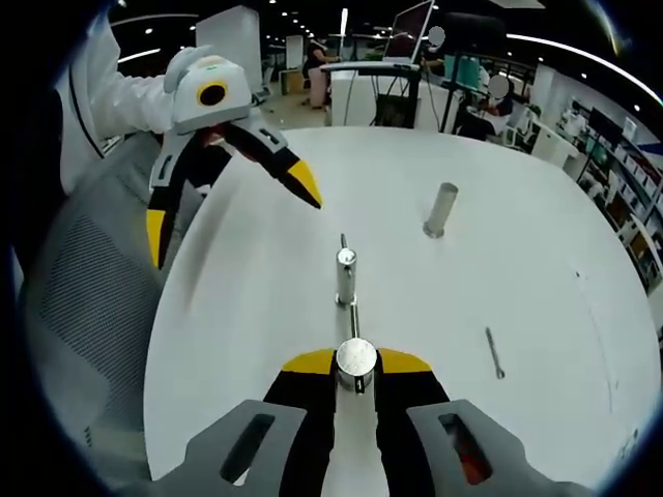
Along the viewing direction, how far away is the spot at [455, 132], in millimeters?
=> 1764 mm
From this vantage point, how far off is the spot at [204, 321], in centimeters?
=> 17.0 cm
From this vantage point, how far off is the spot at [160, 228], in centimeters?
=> 12.9 cm
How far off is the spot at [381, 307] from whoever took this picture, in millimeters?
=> 187 mm
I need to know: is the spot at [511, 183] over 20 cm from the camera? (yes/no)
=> yes
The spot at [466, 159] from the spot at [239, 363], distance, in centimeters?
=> 51.8 cm
